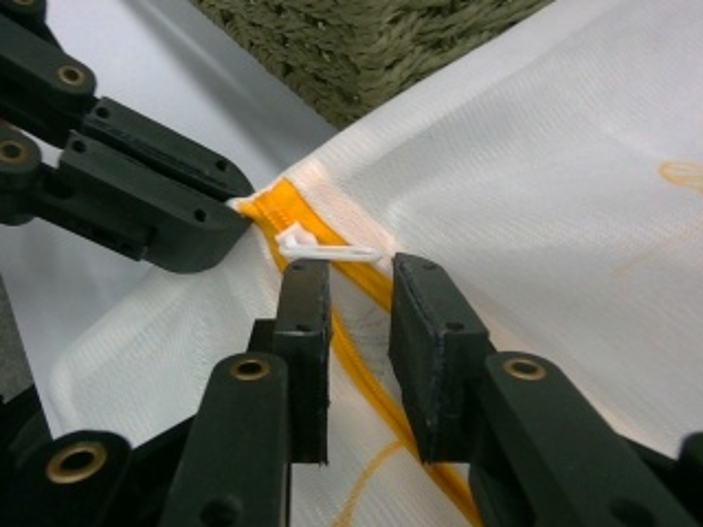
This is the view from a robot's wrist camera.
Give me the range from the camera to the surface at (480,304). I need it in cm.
10.5

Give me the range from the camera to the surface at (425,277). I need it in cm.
8.9

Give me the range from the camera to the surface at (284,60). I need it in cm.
17.2

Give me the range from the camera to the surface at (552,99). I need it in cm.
14.2

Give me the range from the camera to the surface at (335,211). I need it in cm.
11.3

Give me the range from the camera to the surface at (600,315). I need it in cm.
11.6

